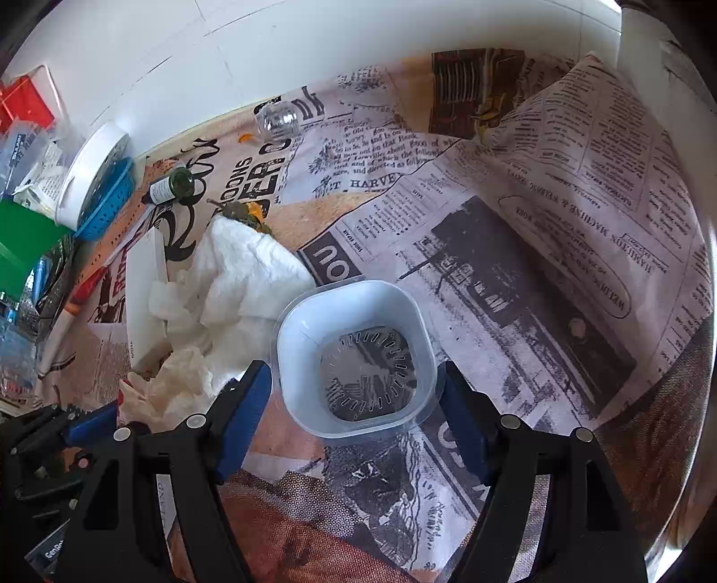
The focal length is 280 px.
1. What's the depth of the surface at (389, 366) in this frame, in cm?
about 14.5 centimetres
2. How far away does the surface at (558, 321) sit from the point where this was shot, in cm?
about 13.1 centimetres
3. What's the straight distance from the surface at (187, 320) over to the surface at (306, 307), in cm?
about 10.7 centimetres
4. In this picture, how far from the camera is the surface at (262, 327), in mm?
about 138 millimetres
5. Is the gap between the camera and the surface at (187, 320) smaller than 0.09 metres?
no
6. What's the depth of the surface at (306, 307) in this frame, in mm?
about 127 millimetres
